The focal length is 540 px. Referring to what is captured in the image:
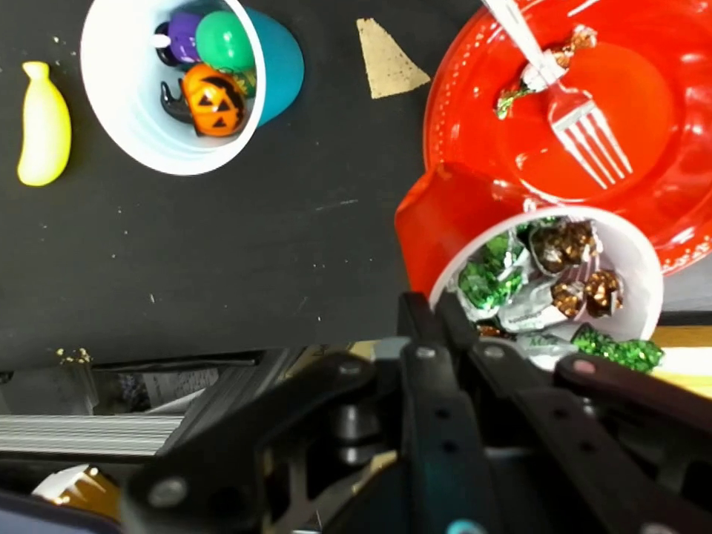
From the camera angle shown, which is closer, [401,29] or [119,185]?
[401,29]

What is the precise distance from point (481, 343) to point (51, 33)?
412 millimetres

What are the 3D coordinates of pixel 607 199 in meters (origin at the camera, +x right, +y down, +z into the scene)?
(0.157, -0.042, 0.351)

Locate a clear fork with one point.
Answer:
[578,122]

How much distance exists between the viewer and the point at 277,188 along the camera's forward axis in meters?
0.41

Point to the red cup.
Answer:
[444,223]

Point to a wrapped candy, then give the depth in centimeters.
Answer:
(582, 38), 30.6 centimeters

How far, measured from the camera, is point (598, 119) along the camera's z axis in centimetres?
33.3

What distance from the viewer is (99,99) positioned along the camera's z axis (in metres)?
0.28

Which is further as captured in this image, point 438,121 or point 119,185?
point 119,185

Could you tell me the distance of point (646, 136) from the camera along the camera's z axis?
0.33 meters

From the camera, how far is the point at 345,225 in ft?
1.33

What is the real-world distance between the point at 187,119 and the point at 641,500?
11.50 inches

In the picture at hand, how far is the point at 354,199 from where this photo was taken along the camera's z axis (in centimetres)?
39.6

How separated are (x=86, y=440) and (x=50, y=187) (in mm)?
226

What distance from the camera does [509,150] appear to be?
0.35 meters

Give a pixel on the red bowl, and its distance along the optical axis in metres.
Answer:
(709,155), 0.315 metres

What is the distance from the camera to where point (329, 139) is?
1.253 feet

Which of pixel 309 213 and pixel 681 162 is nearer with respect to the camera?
pixel 681 162

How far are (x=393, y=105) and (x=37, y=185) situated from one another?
0.29 meters

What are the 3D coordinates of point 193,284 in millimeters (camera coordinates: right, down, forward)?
(-138, 15, 455)
